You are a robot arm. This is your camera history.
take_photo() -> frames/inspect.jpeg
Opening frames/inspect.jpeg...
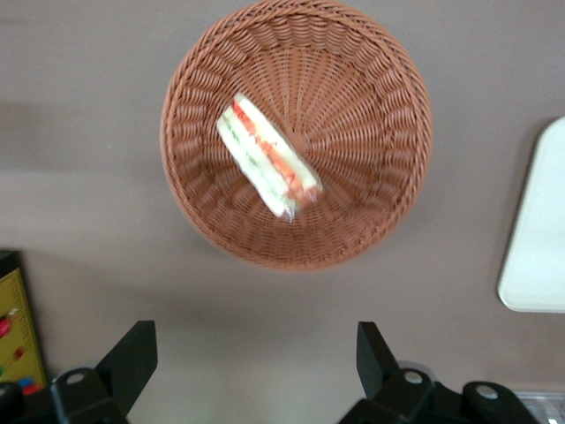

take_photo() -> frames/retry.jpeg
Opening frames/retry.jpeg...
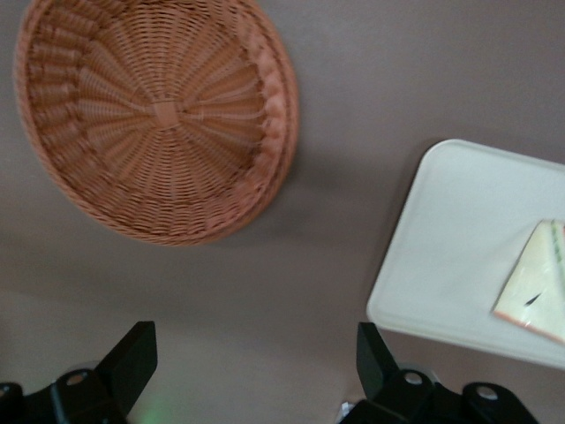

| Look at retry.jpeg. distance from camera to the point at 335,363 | 52 centimetres |
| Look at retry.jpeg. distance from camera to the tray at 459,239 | 43 centimetres |
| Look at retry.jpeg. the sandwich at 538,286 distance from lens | 44 centimetres |
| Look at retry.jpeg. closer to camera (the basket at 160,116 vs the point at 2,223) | The basket at 160,116 |
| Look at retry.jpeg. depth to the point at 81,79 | 38 centimetres |
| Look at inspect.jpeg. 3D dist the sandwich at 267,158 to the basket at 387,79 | 16 centimetres |
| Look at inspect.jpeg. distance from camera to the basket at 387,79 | 36 centimetres |
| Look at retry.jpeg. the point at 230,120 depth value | 39 centimetres |
